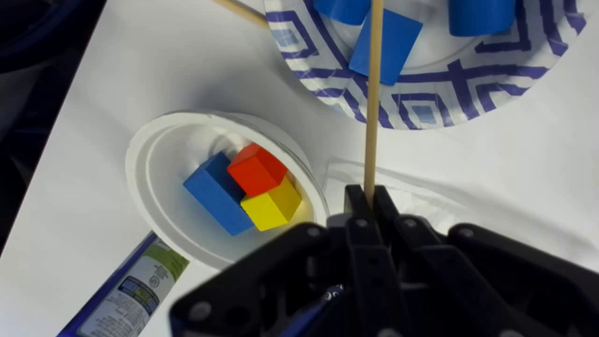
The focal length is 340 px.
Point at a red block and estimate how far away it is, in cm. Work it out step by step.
Pixel: (256, 170)
Opposite edges: (238, 153), (272, 188)
Size in the image = sqrt((272 - 238)^2 + (188 - 153)^2) = 49 px
Real size ≈ 3.6 cm
Depth = focal length * real size / size in the image = 340 * 3.6 / 49 = 25.0 cm
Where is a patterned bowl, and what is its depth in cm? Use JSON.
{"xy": [466, 74], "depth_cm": 18.8}
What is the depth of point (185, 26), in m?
0.24
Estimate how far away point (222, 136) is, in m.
0.27
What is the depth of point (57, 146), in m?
0.35
